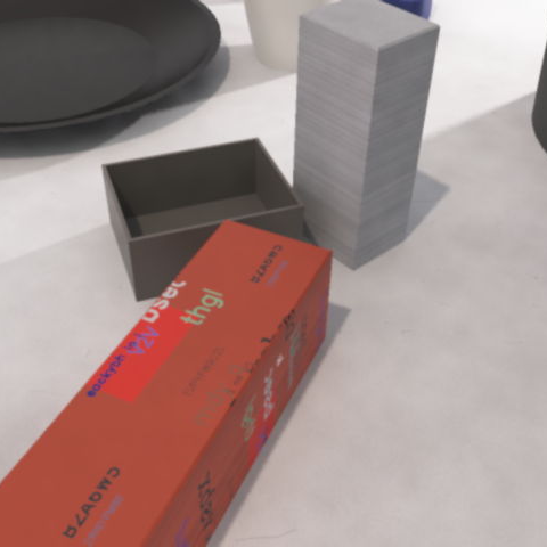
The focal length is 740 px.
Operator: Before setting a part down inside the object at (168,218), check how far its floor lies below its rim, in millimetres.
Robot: Roughly 28 mm
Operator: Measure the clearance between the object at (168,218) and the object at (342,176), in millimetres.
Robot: Roughly 5 mm
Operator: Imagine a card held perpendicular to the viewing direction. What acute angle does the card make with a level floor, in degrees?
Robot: Roughly 49 degrees
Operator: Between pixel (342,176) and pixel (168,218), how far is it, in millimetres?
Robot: Roughly 84 mm
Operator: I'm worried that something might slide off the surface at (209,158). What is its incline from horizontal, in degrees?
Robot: Roughly 90 degrees
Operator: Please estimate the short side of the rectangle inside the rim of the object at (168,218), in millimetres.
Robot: Roughly 50 mm
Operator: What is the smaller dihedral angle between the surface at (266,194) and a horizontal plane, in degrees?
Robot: Roughly 90 degrees
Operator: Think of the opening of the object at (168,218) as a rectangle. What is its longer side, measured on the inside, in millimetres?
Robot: Roughly 64 mm
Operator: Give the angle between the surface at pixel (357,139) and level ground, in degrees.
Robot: Roughly 90 degrees
